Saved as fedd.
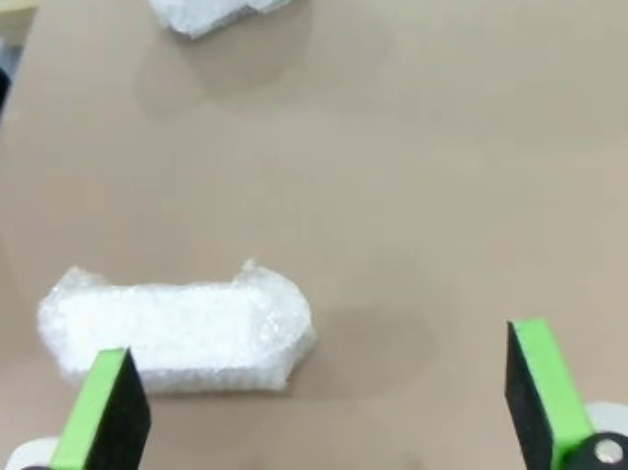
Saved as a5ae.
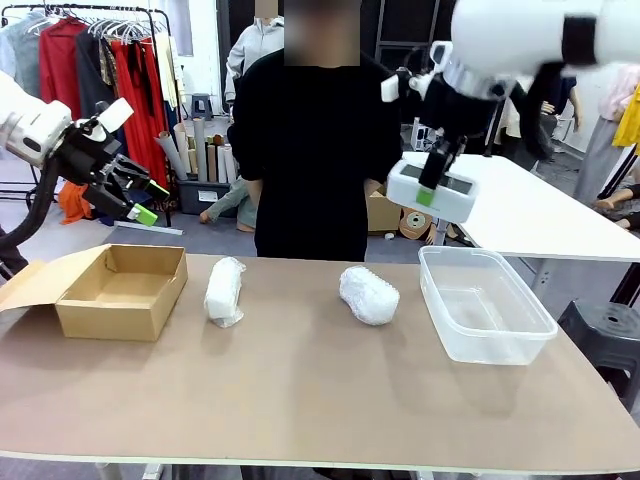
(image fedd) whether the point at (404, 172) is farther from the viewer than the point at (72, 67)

No

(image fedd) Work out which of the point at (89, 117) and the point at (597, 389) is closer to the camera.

point at (597, 389)

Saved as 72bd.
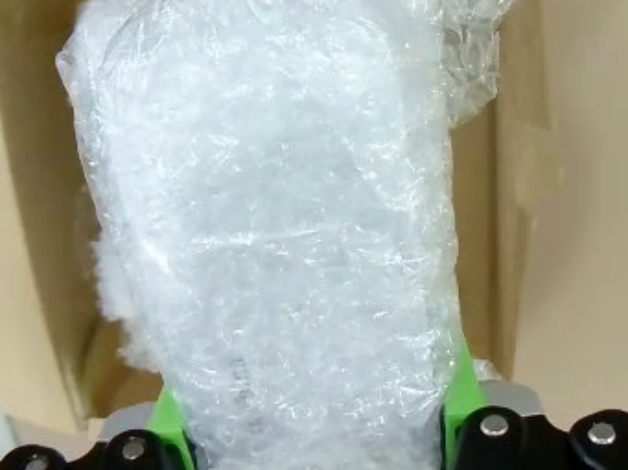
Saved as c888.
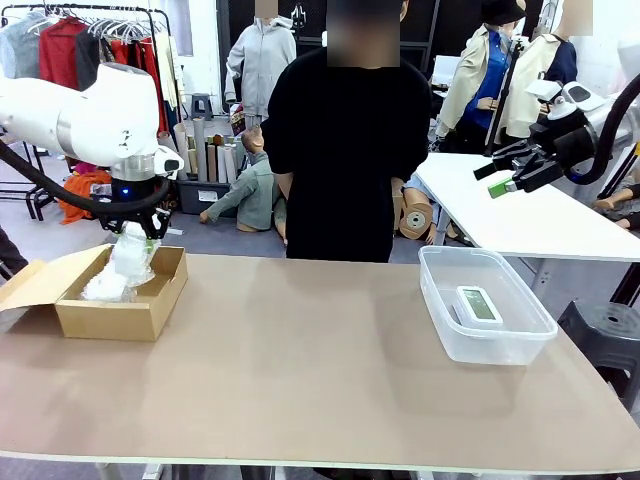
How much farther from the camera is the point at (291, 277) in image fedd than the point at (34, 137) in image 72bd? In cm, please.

23.0

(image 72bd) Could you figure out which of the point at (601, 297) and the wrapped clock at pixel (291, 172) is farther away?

point at (601, 297)

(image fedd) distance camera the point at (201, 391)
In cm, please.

45.2

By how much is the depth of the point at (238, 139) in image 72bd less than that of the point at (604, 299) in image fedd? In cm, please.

34.5

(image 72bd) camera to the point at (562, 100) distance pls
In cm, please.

27.4

